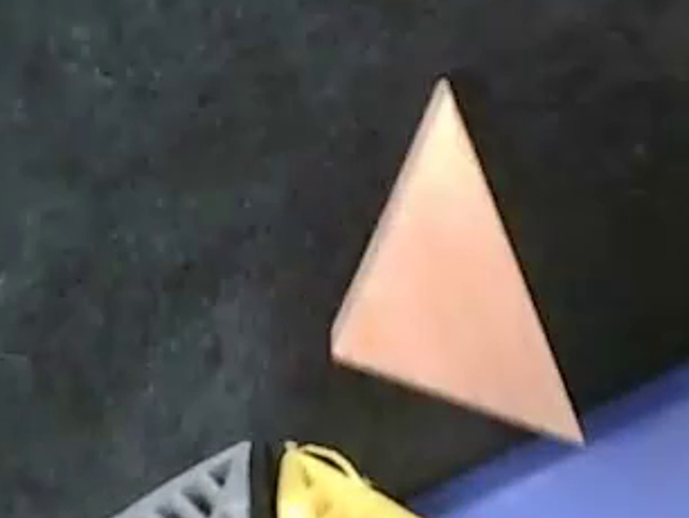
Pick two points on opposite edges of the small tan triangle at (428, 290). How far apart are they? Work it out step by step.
True span ≈ 2.4 cm
Edges: (332, 327), (516, 257)
Span in the image = √((516 − 332)² + (327 − 257)²) = 197 px
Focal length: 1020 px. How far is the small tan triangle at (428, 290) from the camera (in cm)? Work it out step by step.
Distance from the camera = focal length × true span ÷ span in the image = 1020 × 2.4 ÷ 197 = 12.4 cm
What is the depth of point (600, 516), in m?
0.13
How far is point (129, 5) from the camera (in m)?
0.12
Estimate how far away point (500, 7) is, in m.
0.12
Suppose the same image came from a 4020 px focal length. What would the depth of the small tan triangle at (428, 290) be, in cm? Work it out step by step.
Distance from the camera = focal length × true span ÷ span in the image = 4020 × 2.4 ÷ 197 = 49.0 cm
